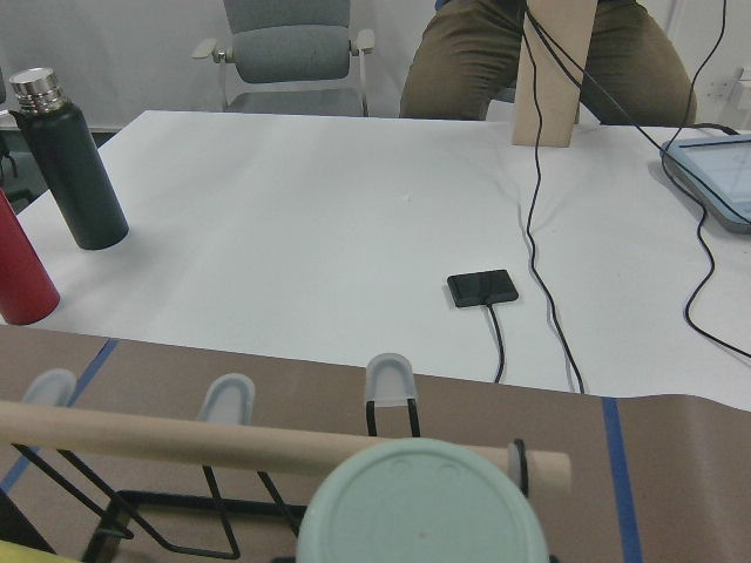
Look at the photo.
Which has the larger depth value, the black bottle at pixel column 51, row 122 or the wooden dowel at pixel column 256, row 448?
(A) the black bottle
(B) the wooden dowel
(A)

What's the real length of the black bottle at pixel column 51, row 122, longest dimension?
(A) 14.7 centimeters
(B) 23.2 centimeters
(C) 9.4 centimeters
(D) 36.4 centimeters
(B)

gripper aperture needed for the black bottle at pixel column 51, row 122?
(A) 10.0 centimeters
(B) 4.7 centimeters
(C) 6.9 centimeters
(C)

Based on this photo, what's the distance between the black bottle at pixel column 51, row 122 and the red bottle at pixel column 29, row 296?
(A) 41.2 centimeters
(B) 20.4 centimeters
(B)

